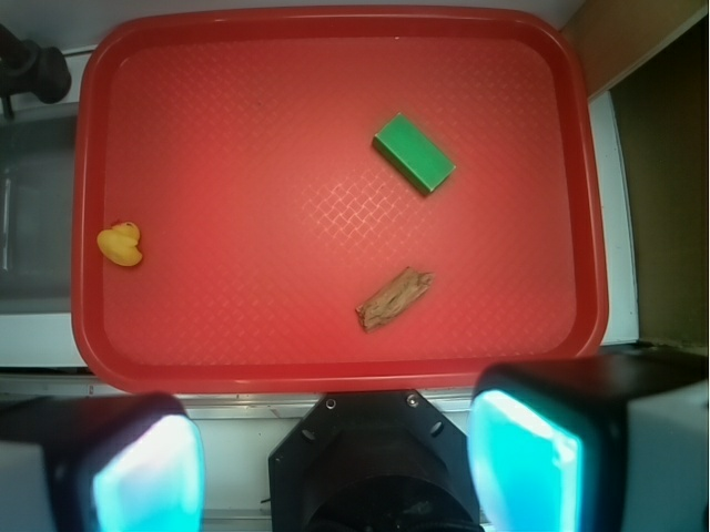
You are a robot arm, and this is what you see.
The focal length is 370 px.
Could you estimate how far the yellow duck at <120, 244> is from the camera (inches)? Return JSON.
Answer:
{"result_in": 10.1}
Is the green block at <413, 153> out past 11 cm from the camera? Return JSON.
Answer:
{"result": true}
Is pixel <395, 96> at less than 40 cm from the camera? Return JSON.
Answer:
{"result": true}
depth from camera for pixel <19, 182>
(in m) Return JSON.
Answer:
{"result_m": 0.286}
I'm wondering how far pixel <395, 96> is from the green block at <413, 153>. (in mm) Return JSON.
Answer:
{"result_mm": 53}
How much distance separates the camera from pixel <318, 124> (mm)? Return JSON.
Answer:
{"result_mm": 277}
